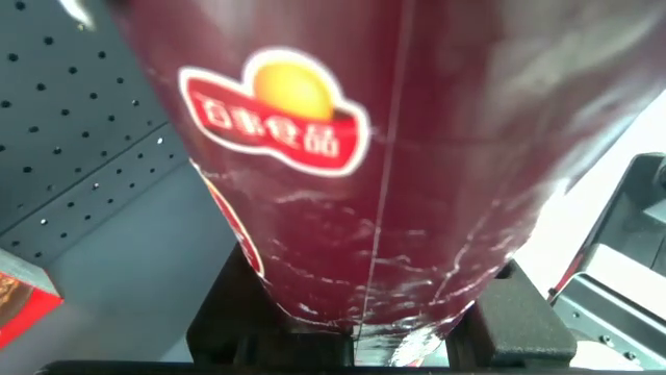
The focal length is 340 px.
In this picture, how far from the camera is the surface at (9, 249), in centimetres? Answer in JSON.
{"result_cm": 27.3}
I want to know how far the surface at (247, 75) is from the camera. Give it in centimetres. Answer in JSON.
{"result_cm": 3.3}
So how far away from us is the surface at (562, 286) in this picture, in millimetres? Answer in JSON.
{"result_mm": 394}
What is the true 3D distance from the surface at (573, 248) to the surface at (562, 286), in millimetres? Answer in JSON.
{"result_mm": 70}
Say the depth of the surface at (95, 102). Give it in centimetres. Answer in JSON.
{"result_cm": 27.3}
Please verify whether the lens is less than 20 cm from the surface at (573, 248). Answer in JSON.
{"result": false}
